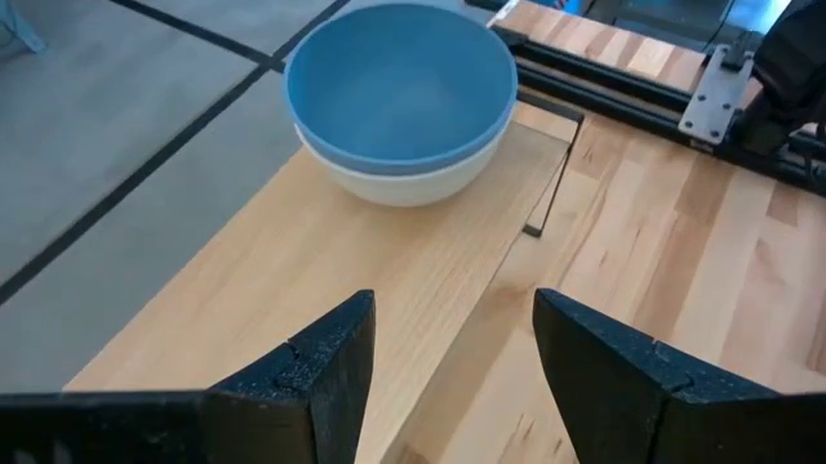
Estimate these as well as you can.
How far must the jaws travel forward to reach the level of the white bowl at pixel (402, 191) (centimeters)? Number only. 16.0
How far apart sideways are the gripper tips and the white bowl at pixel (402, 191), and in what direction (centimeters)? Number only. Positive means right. -2.0
